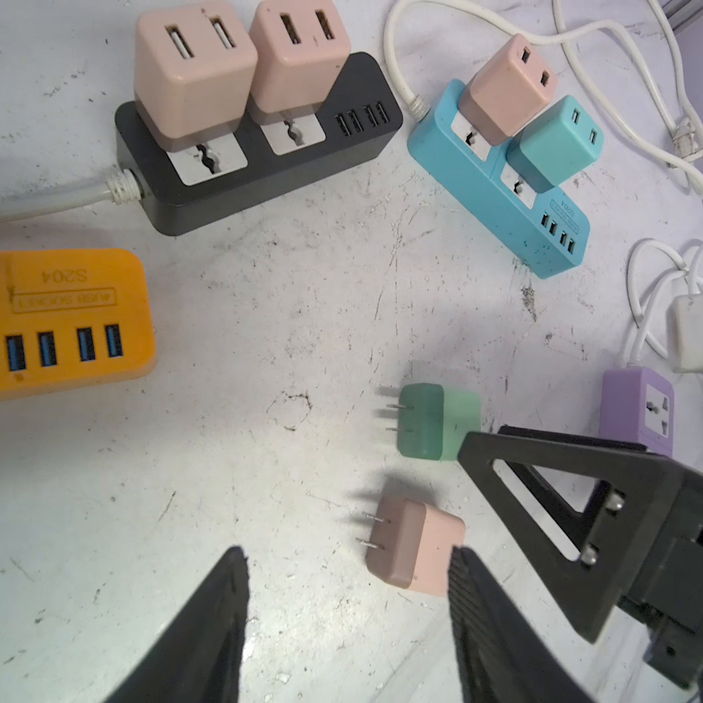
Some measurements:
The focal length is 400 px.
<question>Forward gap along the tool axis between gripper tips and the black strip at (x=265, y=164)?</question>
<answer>About 15.9 centimetres, forward only.</answer>
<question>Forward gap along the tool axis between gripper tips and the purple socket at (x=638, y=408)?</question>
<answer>About 19.8 centimetres, forward only.</answer>
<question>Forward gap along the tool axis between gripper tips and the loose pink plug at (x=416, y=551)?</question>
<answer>About 8.0 centimetres, forward only.</answer>
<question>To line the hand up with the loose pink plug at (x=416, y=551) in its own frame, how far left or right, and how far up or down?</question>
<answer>Move the gripper 3.3 centimetres right and 9.8 centimetres down.</answer>
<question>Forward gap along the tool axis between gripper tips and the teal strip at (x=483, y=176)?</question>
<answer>About 23.7 centimetres, forward only.</answer>
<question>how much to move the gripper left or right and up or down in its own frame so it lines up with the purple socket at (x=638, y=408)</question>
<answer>The alignment correction needed for the purple socket at (x=638, y=408) in the gripper frame is 22.9 centimetres right and 9.6 centimetres down.</answer>
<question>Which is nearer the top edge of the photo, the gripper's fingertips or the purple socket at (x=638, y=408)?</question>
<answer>The purple socket at (x=638, y=408) is nearer the top of the photo than the gripper's fingertips.</answer>
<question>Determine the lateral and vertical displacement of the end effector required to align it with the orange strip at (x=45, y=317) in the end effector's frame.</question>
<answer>To center the orange strip at (x=45, y=317) on the tool axis, the gripper moves 11.7 centimetres left and 2.9 centimetres up.</answer>
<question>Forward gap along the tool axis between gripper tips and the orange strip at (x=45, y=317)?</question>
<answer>About 8.0 centimetres, forward only.</answer>
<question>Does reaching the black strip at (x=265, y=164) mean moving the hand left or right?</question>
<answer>Hmm, left.</answer>
